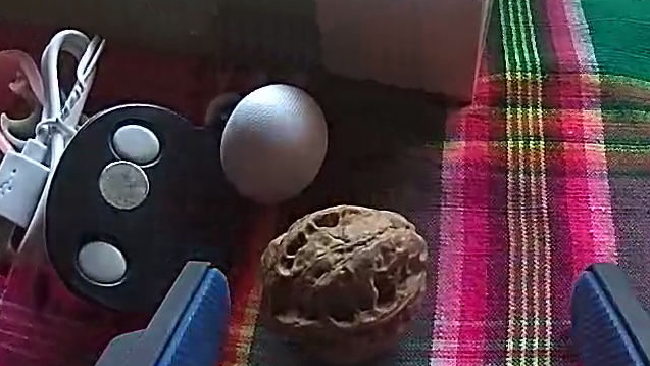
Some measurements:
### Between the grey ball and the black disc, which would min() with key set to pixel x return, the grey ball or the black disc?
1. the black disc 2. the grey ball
1

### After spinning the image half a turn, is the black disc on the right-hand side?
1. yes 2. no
1

